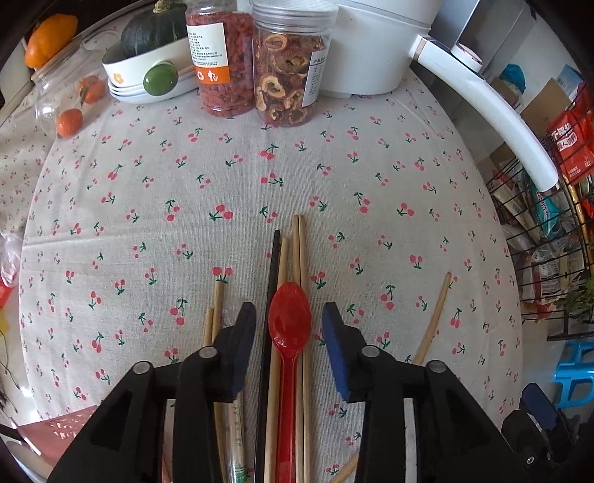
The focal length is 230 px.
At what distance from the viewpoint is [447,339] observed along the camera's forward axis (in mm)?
146

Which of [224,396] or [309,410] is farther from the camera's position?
[309,410]

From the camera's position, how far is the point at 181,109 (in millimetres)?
185

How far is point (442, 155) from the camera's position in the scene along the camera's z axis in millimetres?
202

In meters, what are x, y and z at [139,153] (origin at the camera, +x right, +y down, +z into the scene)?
(-0.143, -0.092, 0.166)

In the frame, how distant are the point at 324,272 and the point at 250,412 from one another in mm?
110

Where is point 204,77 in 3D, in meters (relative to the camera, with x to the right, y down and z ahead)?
(-0.072, -0.145, 0.140)

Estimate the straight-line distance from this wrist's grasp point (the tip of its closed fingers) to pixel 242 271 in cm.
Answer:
4.2

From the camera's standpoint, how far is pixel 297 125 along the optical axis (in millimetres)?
189

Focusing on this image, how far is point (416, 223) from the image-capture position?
0.173m

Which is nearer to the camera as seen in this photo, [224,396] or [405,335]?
[224,396]

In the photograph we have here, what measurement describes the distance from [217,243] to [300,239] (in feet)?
0.190

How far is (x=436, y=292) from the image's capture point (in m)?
0.157

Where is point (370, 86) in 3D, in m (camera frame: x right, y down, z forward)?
(0.085, -0.175, 0.185)

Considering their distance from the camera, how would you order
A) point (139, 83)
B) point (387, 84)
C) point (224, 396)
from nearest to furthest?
point (224, 396) → point (139, 83) → point (387, 84)

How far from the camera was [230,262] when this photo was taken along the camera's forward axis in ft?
0.494

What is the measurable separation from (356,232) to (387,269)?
1.42 inches

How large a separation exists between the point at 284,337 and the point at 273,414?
5.6 centimetres

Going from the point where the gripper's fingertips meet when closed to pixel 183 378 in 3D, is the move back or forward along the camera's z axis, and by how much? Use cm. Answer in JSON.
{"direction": "back", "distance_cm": 7.2}

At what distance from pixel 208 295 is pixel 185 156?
0.392 ft

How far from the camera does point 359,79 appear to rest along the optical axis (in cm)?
17.4

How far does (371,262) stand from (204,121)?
0.643 ft

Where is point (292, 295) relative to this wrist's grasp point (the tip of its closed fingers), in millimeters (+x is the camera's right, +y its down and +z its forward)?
(2, -7, 8)

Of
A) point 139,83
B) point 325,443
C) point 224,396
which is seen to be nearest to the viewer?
point 224,396

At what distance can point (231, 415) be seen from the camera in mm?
119

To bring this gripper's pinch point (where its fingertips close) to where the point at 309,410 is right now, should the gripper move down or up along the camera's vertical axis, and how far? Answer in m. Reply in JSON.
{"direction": "down", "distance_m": 0.073}

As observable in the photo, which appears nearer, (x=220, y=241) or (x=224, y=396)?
(x=224, y=396)
